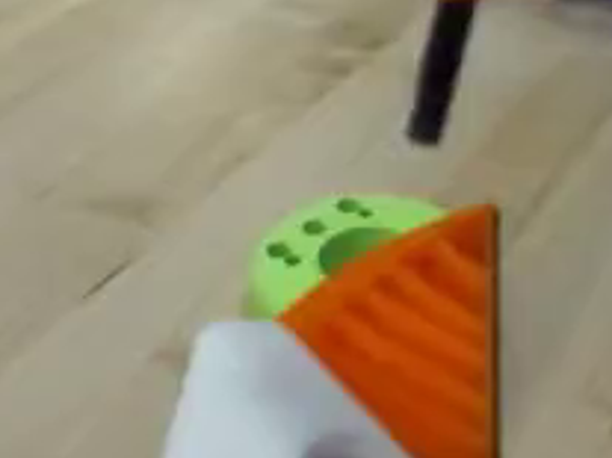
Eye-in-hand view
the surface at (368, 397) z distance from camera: 12cm
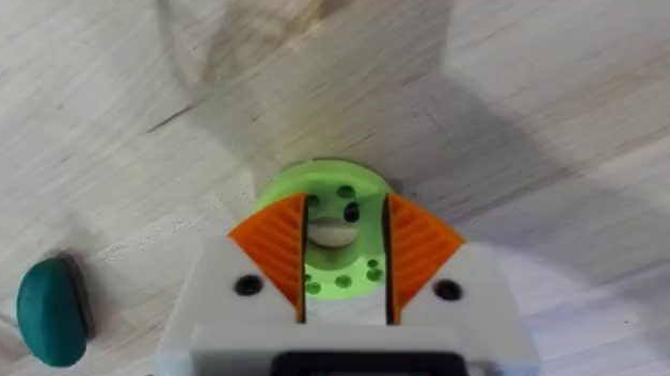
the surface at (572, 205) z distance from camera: 22cm
